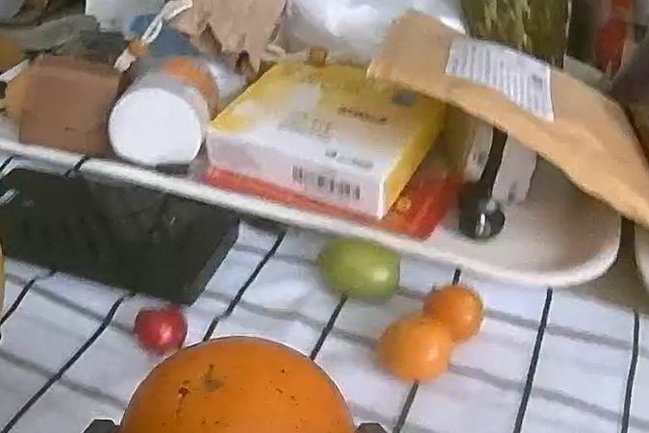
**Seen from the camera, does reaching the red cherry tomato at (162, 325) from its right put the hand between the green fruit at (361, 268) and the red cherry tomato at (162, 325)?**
Yes

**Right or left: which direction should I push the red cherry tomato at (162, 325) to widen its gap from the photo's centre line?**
Left

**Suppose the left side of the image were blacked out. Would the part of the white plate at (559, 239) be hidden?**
No

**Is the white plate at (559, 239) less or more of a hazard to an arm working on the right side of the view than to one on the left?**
More

